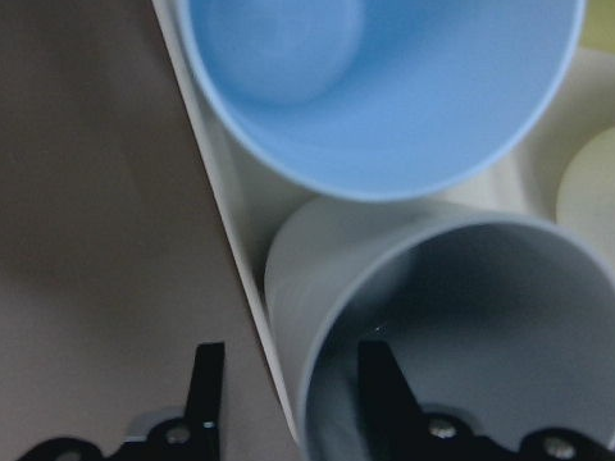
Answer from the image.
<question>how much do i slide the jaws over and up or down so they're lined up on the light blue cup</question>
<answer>right by 2.5 cm, up by 10.1 cm</answer>
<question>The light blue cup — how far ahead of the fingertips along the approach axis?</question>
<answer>1.9 cm</answer>
